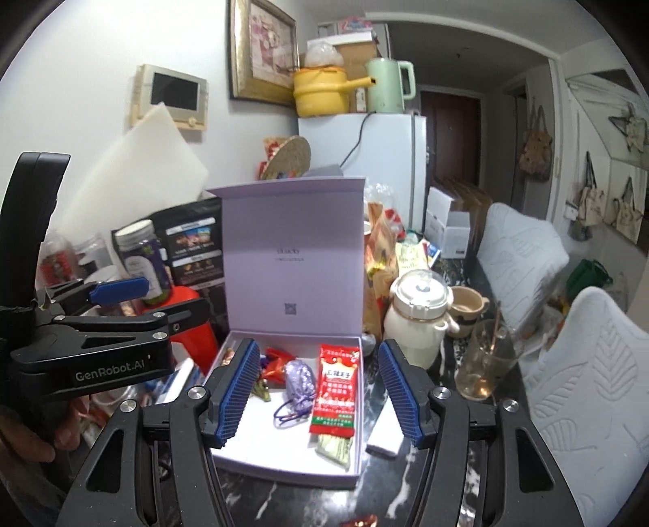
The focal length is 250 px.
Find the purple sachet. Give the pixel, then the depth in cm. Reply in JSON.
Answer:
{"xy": [300, 381], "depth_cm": 32.7}

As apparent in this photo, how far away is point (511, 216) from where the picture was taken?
580mm

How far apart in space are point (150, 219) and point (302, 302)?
0.291 meters

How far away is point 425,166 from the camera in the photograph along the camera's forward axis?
823 mm

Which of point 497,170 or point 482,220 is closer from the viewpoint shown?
point 482,220

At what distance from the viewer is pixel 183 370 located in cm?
28.8

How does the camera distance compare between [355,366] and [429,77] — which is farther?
[429,77]

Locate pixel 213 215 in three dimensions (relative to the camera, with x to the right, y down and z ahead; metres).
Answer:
(-0.173, -0.099, 0.374)

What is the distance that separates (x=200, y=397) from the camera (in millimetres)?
80

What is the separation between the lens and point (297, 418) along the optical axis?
31.5cm

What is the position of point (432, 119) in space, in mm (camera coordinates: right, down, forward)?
(1629, -2275, 2827)

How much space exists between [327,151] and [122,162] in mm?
760

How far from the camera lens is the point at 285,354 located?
0.394 m

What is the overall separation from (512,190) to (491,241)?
2.458 metres

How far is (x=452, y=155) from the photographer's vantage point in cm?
297.5

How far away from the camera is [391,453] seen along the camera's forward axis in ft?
0.821

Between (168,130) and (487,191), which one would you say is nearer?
(168,130)

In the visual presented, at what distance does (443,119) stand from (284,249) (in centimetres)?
374.4
